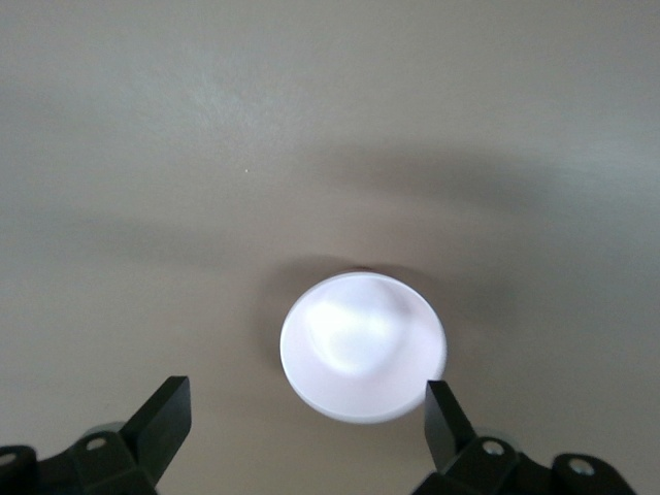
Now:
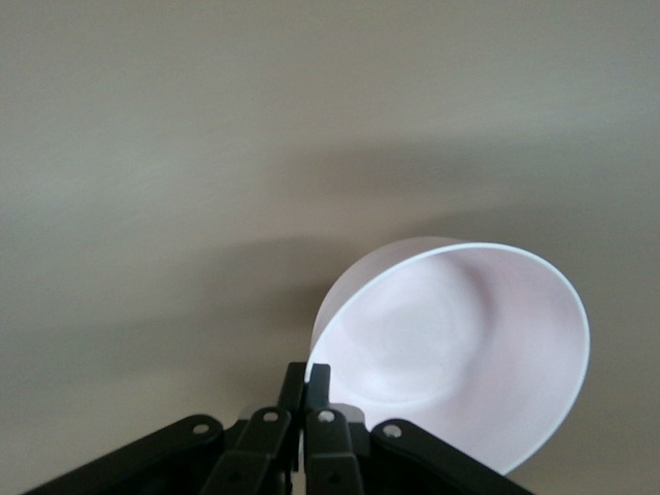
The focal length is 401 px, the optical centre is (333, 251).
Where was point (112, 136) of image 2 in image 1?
[435, 144]
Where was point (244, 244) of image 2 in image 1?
[500, 257]
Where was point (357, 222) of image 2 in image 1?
[595, 266]
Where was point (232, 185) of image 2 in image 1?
[510, 208]
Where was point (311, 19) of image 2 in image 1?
[632, 92]
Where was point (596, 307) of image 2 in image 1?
out of view
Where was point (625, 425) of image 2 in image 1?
out of view
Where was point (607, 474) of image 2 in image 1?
out of view
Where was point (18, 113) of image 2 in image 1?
[372, 107]
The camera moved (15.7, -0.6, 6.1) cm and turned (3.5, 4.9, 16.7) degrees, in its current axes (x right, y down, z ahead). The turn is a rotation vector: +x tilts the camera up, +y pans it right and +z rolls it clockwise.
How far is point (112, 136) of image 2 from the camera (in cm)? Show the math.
In image 1: (435, 144)
Lens distortion: small
Corrected for the turn = (435, 144) rotated by (-3.5, -4.9, -16.7) degrees = (368, 152)
Shift in x = 368 - 112 = 256 px
Pixels from centre = 368 - 333 = 35 px
Depth = (focal length * move right - pixels from centre * move ahead) / shift = (401 * 15.7 - 35 * 6.1) / 256 = (6295.7 - 213.5) / 256 = 6082.2 / 256 = 23.8 cm
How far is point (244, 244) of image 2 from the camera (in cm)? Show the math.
In image 1: (500, 257)
Lens distortion: small
Corrected for the turn = (500, 257) rotated by (-3.5, -4.9, -16.7) degrees = (460, 239)
Shift in x = 460 - 244 = 216 px
Pixels from centre = 460 - 333 = 127 px
Depth = (focal length * move right - pixels from centre * move ahead) / shift = (401 * 15.7 - 127 * 6.1) / 216 = (6295.7 - 774.7) / 216 = 5521 / 216 = 25.6 cm
